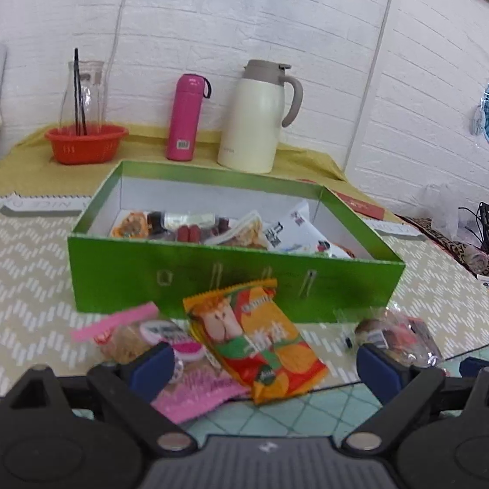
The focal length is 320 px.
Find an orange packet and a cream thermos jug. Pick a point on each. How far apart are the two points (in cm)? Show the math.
Orange packet: at (240, 323), depth ≈ 22.3 cm
Cream thermos jug: at (254, 122), depth ≈ 64.9 cm
Difference across the image ≈ 35.6 cm
Depth difference = 64.9 - 22.3 = 42.6 cm
Distance = √(difference across the image² + depth difference²) = √(35.6² + 42.6²) = 55.5 cm
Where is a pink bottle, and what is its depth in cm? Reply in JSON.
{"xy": [191, 90], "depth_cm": 60.6}
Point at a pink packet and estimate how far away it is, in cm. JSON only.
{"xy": [199, 386], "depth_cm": 17.4}
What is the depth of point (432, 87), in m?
0.83
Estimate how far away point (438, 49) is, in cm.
75.3
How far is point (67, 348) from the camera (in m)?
0.19
